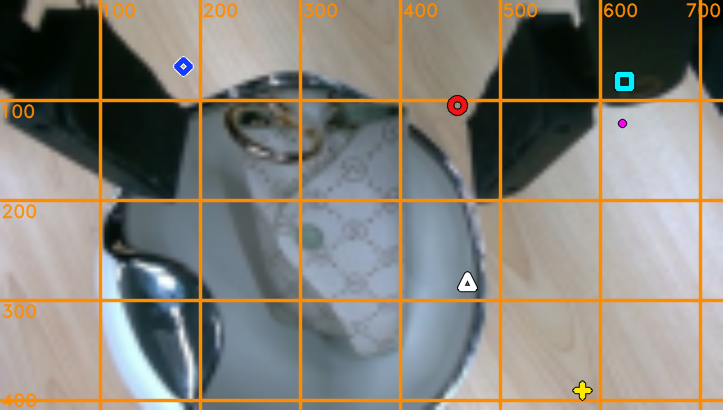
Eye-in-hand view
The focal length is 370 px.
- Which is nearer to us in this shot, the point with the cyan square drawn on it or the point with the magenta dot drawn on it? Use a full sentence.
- Of the point with the cyan square drawn on it and the point with the magenta dot drawn on it, the camera is closer to the point with the cyan square drawn on it.
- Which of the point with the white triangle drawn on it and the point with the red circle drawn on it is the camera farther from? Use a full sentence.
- Of the point with the white triangle drawn on it and the point with the red circle drawn on it, the more remote from the camera is the point with the red circle drawn on it.
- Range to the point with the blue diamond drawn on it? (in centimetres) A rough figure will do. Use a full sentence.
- The point with the blue diamond drawn on it is at a depth of 23 cm.
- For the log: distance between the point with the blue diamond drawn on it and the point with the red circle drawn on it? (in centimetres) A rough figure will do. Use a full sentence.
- The point with the blue diamond drawn on it and the point with the red circle drawn on it are 17 cm apart.
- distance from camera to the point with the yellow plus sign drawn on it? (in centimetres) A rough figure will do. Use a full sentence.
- The camera is separated from the point with the yellow plus sign drawn on it by 19 cm.
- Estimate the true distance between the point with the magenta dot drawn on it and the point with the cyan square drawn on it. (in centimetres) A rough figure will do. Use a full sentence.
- From the point with the magenta dot drawn on it to the point with the cyan square drawn on it it is 17 cm.
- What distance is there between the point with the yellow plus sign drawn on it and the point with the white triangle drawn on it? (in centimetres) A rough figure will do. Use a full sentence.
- The real-world distance between the point with the yellow plus sign drawn on it and the point with the white triangle drawn on it is approximately 12 cm.
